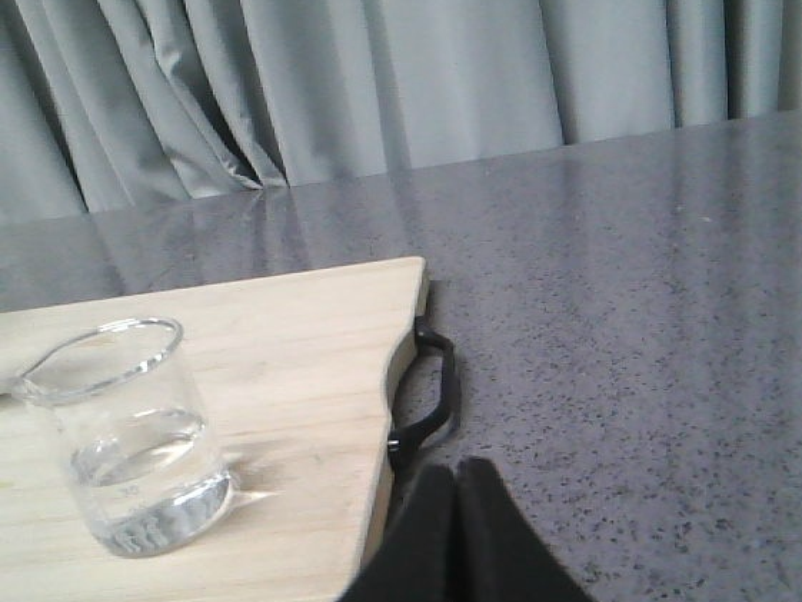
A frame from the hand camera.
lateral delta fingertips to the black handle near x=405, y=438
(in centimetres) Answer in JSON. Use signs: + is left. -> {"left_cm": 2.0}
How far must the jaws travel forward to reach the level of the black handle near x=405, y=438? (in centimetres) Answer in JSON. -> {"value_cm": 13.4}
